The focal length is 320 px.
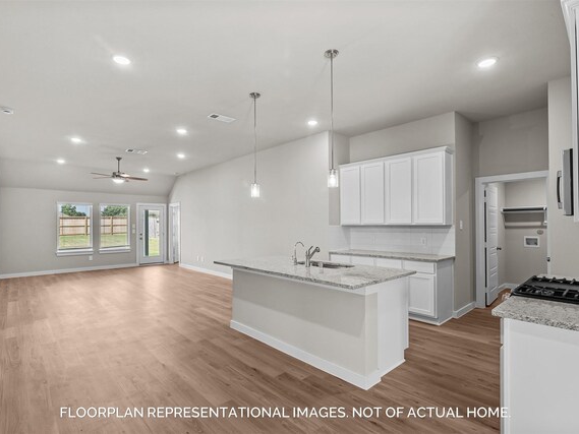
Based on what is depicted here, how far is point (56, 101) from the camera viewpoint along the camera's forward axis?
13.0 ft

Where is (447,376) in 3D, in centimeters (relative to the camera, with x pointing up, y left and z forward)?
(-144, -143, 288)

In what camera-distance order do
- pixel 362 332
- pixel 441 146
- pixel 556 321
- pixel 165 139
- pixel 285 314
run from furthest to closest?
pixel 165 139 → pixel 441 146 → pixel 285 314 → pixel 362 332 → pixel 556 321

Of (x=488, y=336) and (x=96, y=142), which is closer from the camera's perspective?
(x=488, y=336)

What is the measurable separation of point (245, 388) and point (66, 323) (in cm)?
329

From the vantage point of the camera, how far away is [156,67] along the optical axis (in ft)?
10.3

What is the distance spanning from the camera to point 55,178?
853 cm

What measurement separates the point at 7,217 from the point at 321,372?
9.44m

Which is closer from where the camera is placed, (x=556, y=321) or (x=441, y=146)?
(x=556, y=321)

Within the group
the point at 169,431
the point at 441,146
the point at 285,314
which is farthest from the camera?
the point at 441,146

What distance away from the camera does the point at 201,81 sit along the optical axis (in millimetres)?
3476

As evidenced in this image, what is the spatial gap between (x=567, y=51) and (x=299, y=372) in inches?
151

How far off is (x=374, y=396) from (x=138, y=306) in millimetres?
4247

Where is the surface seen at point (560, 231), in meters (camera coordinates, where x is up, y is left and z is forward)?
(-0.15, -2.94, 3.47)

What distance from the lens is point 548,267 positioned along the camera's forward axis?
371 cm

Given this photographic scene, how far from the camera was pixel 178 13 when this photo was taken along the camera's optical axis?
7.66 feet

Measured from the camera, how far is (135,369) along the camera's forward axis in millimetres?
3059

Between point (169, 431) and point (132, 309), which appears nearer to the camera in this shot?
point (169, 431)

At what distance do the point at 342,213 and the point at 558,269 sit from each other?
2.89 m

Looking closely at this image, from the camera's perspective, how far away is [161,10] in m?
2.30

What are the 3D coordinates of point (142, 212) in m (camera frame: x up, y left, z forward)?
(0.14, 4.89, 10.56)

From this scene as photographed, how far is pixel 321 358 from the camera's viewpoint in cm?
304

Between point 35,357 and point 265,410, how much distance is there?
8.78 feet
